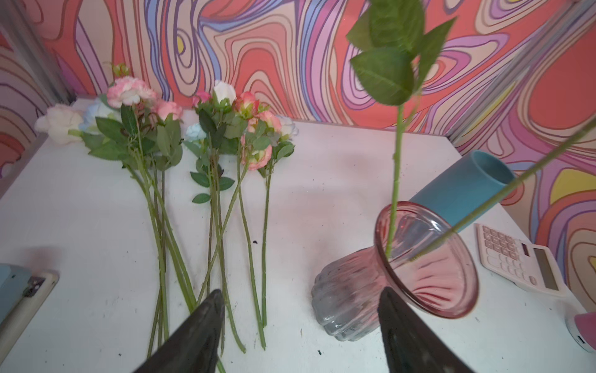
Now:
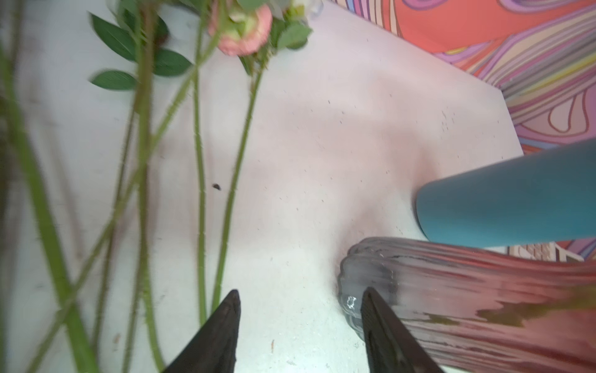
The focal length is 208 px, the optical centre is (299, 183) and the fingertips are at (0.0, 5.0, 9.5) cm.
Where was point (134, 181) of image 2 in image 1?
[216, 246]
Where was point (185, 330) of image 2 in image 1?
[250, 325]
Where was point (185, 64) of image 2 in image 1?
[231, 181]
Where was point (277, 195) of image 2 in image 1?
[290, 241]
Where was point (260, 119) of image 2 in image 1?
[274, 200]
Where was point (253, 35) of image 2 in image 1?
[263, 158]
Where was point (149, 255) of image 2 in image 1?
[226, 283]
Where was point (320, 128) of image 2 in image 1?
[310, 197]
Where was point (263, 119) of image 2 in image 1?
[275, 200]
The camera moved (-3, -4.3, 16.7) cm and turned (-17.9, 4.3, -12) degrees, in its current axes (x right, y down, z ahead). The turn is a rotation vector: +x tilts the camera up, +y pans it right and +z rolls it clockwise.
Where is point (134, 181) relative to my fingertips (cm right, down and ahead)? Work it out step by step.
Match in image 1: (216, 246)
Lens distortion: small
With the camera's turn undone = (216, 246) rotated by (17.9, -4.3, 12) degrees = (196, 161)
Shift in x = 196 - 134 = 62 px
Pixels from centre = 196 - 299 = -103 px
Depth = (focal length × move right - pixels from centre × move ahead) / shift = (208 × (-3) - (-103) × 16.7) / 62 = (-624 - (-1720.1)) / 62 = 1096.1 / 62 = 17.7 cm
Right of the camera = (x - centre x) × depth / focal length = (134 - 299) × 17.7 / 208 = -14.0 cm
Down from the camera = (y - centre y) × depth / focal length = (181 - 183) × 17.7 / 208 = -0.2 cm
From the fingertips = (right, down, depth) - fingertips = (-14.0, -0.2, 17.7) - (0.0, 5.0, 9.5) = (-14.0, -5.2, 8.2) cm
Would closing now pinch that exact spot? no
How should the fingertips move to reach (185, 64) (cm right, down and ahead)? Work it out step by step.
Match in image 1: (231, 181)
Lens distortion: small
With the camera's turn undone = (231, 181) rotated by (17.9, -4.3, 12) degrees = (217, 95)
Shift in x = 217 - 185 = 32 px
Pixels from centre = 217 - 299 = -82 px
Depth = (focal length × move right - pixels from centre × move ahead) / shift = (208 × (-3) - (-82) × 16.7) / 32 = (-624 - (-1369.4)) / 32 = 745.4 / 32 = 23.3 cm
Right of the camera ≈ -12.8 cm
Down from the camera ≈ -12.5 cm
From the fingertips = (right, down, depth) - fingertips = (-12.8, -12.5, 23.3) - (0.0, 5.0, 9.5) = (-12.8, -17.5, 13.8) cm
Would closing now pinch that exact spot? no
